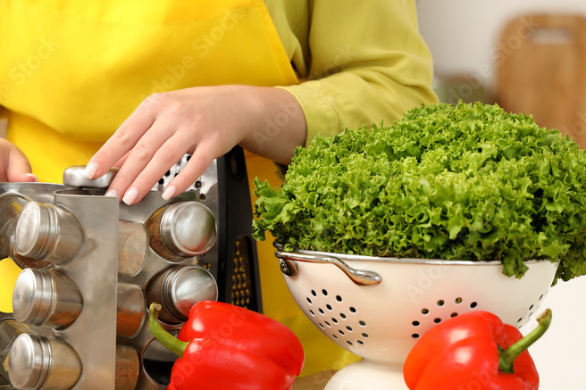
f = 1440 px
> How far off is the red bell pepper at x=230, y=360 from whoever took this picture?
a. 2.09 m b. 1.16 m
b
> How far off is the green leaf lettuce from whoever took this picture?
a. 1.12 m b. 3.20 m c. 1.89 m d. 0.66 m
a
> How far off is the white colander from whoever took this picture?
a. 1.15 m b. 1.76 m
a
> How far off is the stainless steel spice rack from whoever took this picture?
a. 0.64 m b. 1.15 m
b
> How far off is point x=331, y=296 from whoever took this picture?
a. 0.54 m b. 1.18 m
b
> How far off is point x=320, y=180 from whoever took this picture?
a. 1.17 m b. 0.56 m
a
